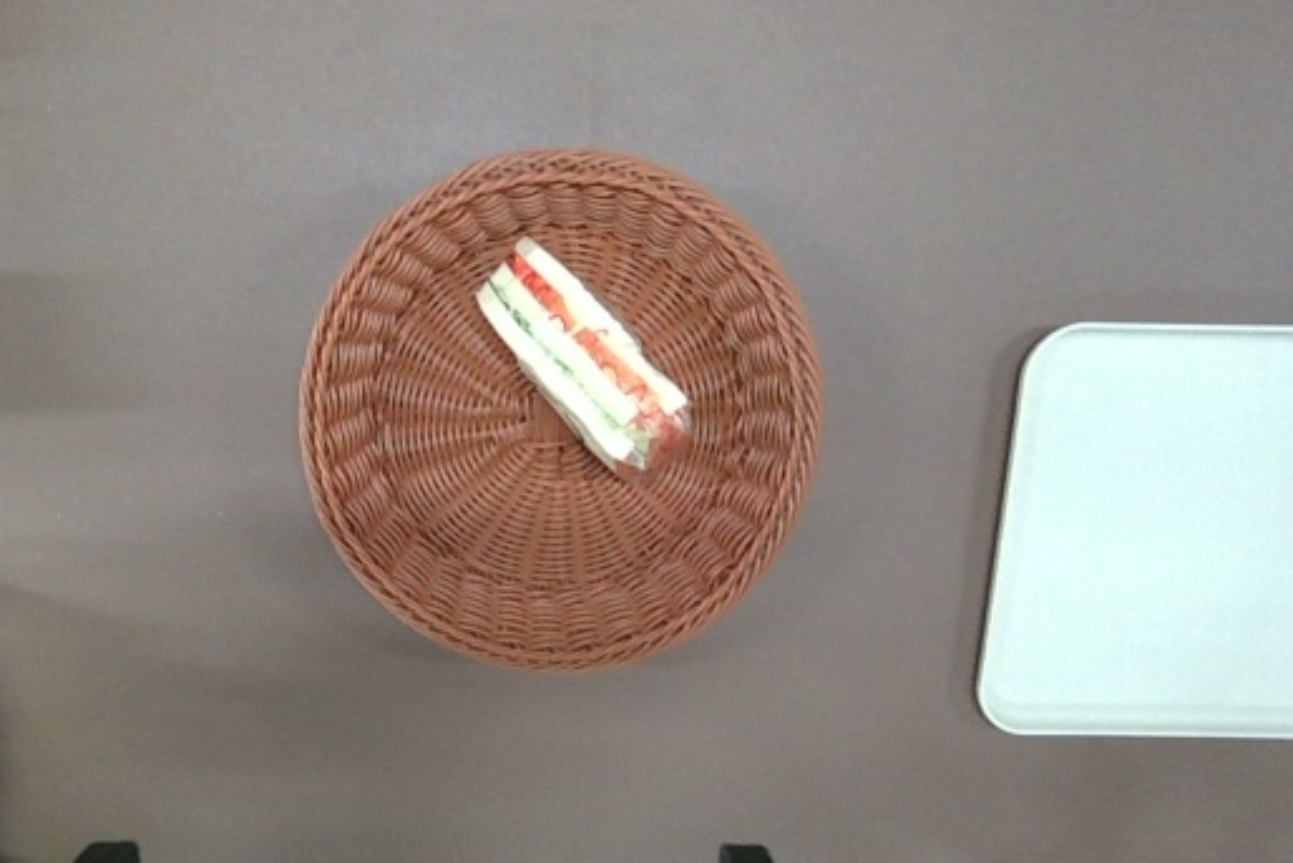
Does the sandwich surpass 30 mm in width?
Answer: Yep.
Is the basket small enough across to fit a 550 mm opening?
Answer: Yep.
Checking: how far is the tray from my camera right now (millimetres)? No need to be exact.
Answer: ~613 mm.
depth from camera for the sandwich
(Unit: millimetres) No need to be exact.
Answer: ~498 mm.
